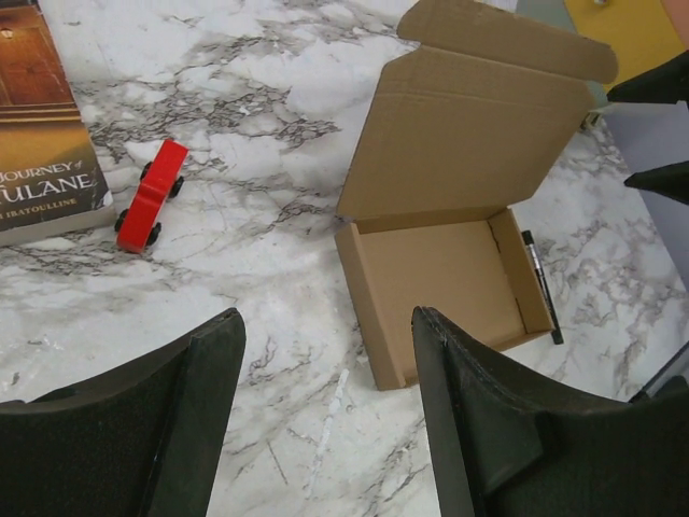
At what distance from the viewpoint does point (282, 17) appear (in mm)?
400

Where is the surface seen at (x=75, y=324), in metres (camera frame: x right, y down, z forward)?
(-0.158, 0.035, 0.243)

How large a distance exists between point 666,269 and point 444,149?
55.2 centimetres

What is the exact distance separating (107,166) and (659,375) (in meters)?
0.67

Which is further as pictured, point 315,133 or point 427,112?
point 315,133

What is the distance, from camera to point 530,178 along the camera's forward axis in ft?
1.36

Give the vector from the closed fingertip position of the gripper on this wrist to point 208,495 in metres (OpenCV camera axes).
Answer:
(-0.030, 0.043, -0.039)

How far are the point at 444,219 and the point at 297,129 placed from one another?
0.16 meters

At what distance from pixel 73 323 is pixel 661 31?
60.2 cm

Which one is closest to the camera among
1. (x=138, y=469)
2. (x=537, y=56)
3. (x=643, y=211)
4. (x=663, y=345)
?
(x=138, y=469)

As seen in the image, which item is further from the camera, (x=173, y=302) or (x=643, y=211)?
(x=643, y=211)

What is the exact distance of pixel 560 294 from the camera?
491mm

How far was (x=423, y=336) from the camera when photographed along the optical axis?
0.13 meters

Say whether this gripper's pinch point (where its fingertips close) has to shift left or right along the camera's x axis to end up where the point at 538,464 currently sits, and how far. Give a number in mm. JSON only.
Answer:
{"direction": "right", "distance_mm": 33}

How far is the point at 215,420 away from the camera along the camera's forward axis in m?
0.12

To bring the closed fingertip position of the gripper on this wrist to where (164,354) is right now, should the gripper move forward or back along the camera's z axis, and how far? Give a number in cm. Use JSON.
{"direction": "back", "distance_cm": 5.1}

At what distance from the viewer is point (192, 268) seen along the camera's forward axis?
286mm

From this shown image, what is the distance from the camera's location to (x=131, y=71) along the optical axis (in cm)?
30.6

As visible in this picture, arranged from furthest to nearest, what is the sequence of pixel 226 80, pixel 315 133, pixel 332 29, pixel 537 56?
1. pixel 332 29
2. pixel 315 133
3. pixel 226 80
4. pixel 537 56

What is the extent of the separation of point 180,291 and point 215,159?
10.6 cm

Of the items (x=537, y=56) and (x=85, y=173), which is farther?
(x=537, y=56)

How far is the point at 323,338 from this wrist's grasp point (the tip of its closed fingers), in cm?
17.5

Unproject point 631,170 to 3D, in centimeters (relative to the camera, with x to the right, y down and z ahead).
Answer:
(49.1, -16.2, 72.5)

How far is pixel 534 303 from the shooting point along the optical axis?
0.42m

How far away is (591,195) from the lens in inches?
23.71

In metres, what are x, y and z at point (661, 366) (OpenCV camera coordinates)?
(0.418, 0.137, 0.557)

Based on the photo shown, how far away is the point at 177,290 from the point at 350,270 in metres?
0.13
